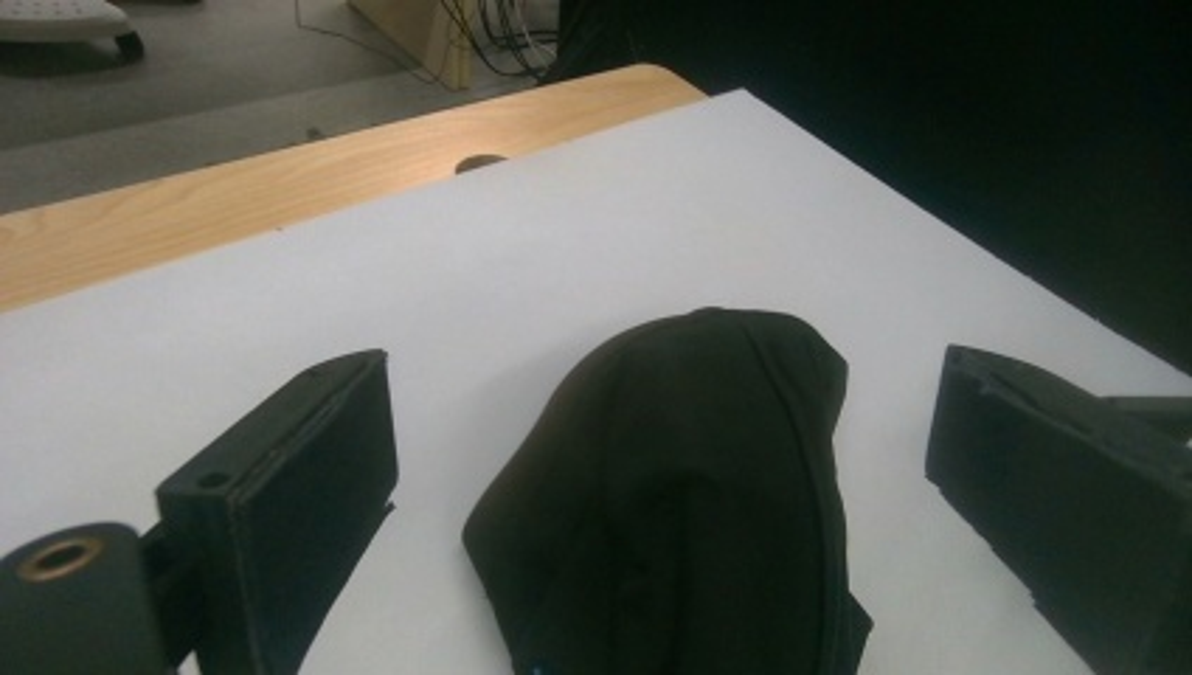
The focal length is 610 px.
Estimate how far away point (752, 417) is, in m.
0.18
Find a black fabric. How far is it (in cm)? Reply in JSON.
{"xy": [656, 527], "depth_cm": 16.2}
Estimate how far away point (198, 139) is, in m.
1.28
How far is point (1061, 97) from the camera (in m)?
0.49
